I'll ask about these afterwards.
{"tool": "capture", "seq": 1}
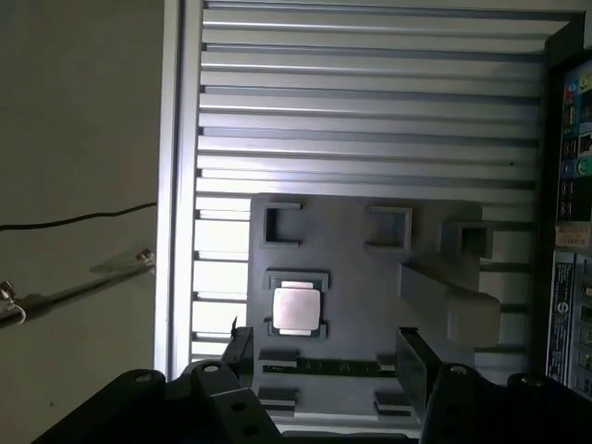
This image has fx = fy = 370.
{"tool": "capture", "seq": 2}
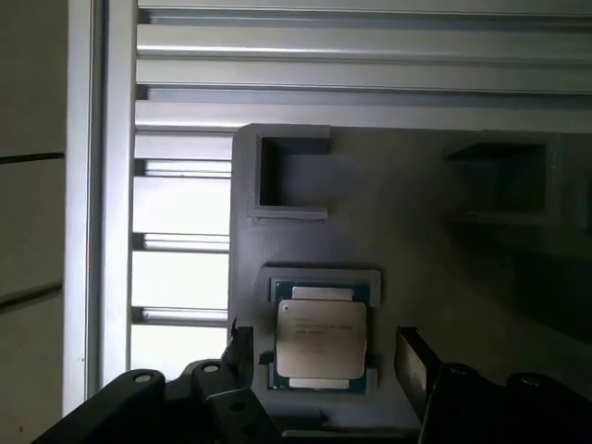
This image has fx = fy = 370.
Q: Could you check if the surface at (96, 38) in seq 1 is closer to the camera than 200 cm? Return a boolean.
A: true
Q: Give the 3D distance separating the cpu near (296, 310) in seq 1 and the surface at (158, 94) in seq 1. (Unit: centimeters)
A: Estimated: 106.6 cm.
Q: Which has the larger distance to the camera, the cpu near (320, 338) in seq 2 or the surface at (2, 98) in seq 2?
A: It would be the surface at (2, 98) in seq 2.
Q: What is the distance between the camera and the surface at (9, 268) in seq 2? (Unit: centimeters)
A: It's roughly 102.6 cm from the lens.
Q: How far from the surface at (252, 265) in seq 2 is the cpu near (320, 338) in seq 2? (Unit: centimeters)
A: Just about 4.9 cm.
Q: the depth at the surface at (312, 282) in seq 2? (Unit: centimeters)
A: 17.6 cm.
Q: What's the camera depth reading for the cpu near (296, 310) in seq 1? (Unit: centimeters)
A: It's 33.1 cm away.
